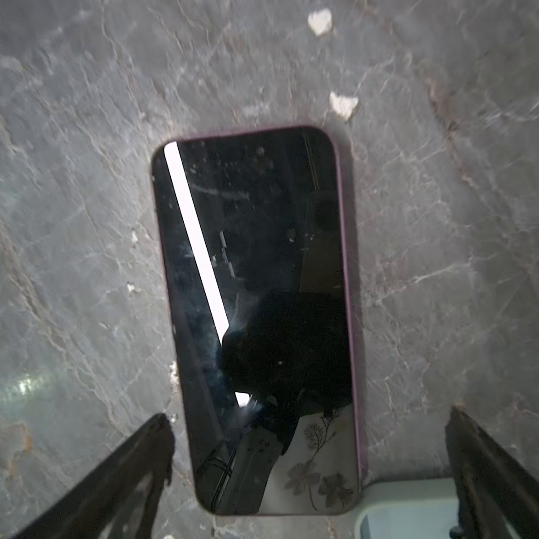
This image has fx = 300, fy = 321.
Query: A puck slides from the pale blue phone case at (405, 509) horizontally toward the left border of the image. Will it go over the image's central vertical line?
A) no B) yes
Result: B)
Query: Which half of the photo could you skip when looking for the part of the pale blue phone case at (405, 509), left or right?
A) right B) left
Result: B)
